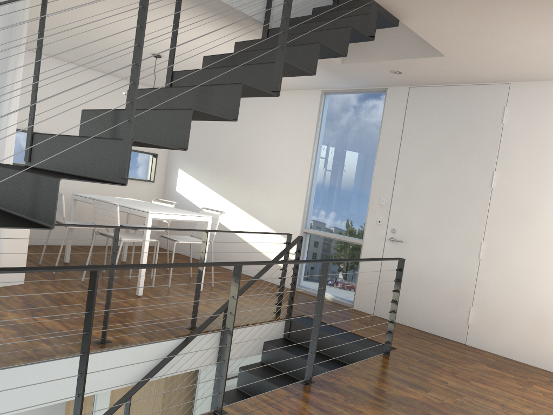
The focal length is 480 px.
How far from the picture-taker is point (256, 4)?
129 inches

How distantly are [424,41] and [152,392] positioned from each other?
3653 millimetres

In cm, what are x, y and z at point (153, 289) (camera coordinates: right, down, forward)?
(-112, 64, 436)

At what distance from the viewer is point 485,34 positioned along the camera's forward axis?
2982 millimetres

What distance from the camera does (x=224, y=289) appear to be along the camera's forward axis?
4805mm

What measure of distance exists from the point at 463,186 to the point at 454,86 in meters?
0.88

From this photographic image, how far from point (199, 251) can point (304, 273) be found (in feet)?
5.55

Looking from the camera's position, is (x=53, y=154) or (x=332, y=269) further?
(x=332, y=269)

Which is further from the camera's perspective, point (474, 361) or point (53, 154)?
point (474, 361)

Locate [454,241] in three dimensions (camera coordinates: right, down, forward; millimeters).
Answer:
(1536, 188, 4134)

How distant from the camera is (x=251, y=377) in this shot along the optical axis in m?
3.62

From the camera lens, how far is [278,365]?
3769 mm

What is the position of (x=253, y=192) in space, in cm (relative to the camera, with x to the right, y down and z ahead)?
(-28, -33, 575)

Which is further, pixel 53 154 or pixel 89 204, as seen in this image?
pixel 89 204

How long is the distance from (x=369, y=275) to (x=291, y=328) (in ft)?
3.54

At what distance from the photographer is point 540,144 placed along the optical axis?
12.2ft

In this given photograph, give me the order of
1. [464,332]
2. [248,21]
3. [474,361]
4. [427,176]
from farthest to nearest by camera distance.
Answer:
1. [427,176]
2. [464,332]
3. [474,361]
4. [248,21]

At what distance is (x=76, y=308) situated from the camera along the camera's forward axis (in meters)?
3.49

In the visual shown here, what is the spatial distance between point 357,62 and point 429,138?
3.17ft

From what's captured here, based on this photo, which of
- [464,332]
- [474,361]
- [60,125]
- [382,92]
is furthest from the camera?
[60,125]

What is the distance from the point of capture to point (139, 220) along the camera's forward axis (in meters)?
6.71

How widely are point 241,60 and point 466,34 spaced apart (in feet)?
4.74

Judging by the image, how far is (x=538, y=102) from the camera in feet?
12.3
